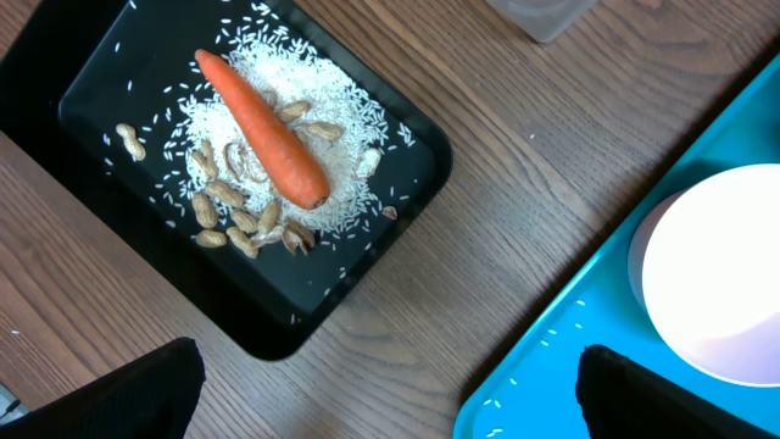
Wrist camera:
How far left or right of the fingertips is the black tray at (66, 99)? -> left: 24.6 centimeters
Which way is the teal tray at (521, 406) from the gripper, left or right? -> right
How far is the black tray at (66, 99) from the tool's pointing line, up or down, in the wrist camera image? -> up: 2.4 centimeters
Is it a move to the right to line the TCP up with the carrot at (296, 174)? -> no
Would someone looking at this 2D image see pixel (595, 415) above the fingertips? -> no
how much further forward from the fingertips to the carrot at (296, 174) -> 15.8 centimeters
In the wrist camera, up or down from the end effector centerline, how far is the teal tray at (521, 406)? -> down: 16.6 centimeters
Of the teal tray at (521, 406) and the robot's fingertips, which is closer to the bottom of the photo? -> the teal tray at (521, 406)
